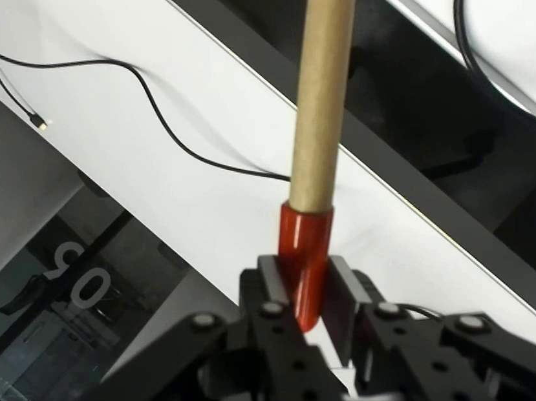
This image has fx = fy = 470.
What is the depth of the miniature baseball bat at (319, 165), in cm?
15.0
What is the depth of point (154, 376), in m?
0.098
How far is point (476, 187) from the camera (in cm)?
135.3
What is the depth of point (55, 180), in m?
1.432
